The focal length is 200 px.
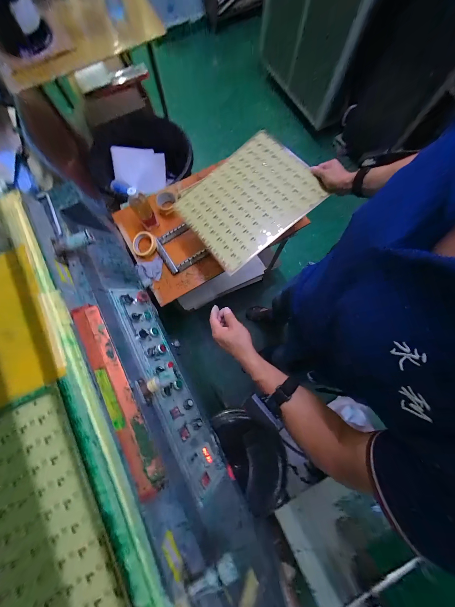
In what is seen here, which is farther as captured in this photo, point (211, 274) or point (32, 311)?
point (211, 274)

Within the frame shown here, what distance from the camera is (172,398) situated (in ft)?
1.866

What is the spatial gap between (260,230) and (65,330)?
0.553 m

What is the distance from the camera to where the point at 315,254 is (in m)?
1.471

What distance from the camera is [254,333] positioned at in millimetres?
1340

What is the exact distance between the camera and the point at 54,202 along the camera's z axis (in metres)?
0.614

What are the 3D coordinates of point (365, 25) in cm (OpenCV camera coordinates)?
(69.8, -141.0, 103.5)

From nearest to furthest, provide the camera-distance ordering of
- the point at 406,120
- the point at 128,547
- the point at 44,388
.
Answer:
the point at 128,547 < the point at 44,388 < the point at 406,120

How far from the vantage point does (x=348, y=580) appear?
624 mm

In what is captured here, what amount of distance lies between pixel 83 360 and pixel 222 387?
1037mm

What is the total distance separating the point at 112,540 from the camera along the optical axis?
34.8cm

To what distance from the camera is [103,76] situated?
57.12 inches

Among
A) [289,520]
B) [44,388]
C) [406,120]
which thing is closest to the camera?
[44,388]

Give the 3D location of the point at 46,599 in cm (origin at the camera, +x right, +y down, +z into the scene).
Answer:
(-29.5, 48.0, 33.1)

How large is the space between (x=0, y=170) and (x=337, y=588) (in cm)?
198.3

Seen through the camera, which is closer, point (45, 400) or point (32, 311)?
point (45, 400)

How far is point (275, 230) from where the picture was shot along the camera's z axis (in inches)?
23.97

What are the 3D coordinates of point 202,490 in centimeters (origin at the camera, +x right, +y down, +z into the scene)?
(-6.2, 46.2, 50.3)

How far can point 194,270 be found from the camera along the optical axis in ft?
2.688

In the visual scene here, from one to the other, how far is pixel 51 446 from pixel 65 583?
0.211 meters

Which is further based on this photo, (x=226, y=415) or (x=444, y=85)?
(x=444, y=85)

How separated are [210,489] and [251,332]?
891 millimetres

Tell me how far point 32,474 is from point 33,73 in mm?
1496
